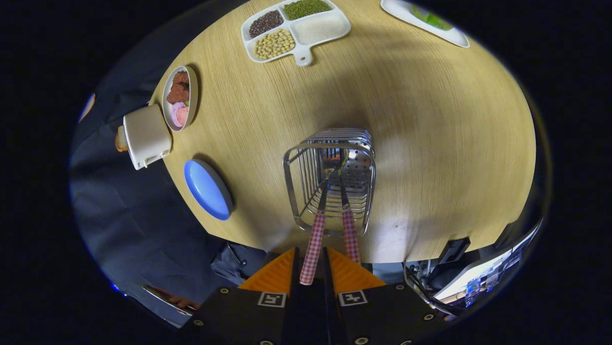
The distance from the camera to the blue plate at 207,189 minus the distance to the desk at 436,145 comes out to 24.9 centimetres.
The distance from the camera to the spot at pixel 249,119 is 25.5 centimetres.
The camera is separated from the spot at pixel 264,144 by 26.7 centimetres.
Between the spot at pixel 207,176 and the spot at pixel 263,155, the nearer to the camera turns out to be the spot at pixel 263,155.
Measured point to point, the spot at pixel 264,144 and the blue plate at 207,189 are 27.5 centimetres apart.
